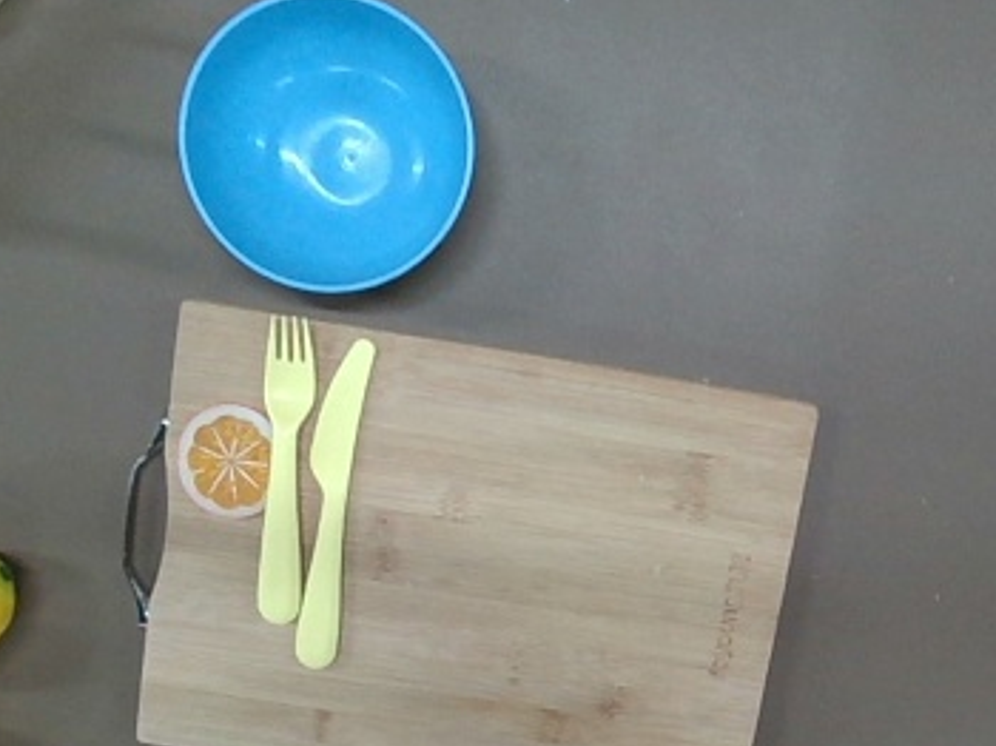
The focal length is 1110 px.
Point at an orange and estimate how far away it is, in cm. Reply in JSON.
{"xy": [223, 462], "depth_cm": 56.6}
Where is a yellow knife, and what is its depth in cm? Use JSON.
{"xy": [337, 434], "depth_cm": 56.4}
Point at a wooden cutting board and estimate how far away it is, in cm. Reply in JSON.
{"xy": [570, 533], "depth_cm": 57.9}
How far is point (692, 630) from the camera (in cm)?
59.1
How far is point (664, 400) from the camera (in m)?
0.570
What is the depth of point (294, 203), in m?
0.545
